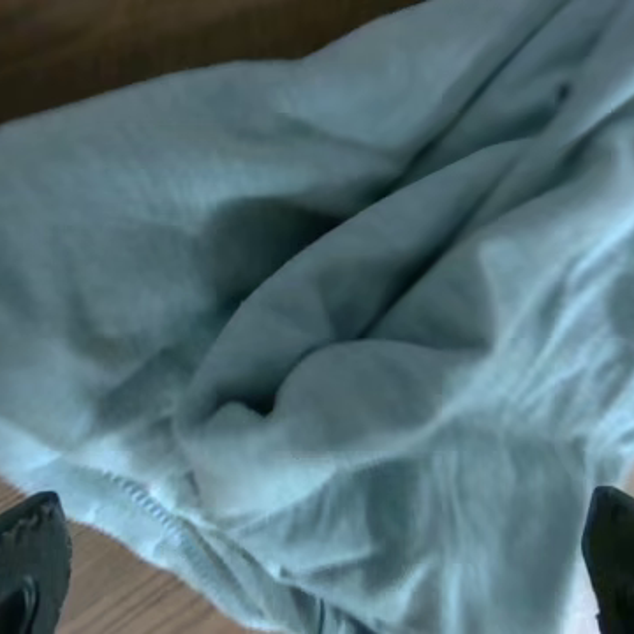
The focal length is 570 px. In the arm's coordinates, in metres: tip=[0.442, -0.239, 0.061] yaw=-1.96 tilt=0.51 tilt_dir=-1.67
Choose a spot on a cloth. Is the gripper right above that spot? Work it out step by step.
Cloth: pixel (312, 305)
Spot straight below the gripper: (301, 490)
Offset right in the image ≈ 0.008 m
Offset up in the image ≈ 0.029 m
Image right, in the arm's axes = (cos(yaw), sin(yaw)) = (cos(-1.96), sin(-1.96)) = (-0.379, -0.925)
Image up, in the arm's axes = (-sin(yaw), cos(yaw)) = (0.925, -0.379)
Move = offset right × image right + offset up × image up = 0.008 × (-0.379, -0.925) + 0.029 × (0.925, -0.379) = (0.024, -0.018) m
Target = tip + move = (0.442, -0.239) + (0.024, -0.018) = (0.466, -0.257) m
Length of the move = √(0.024² + (-0.018)²) = 0.030 m
Lined up (within 0.02 m)? 0.030 ≥ 0.02, so no
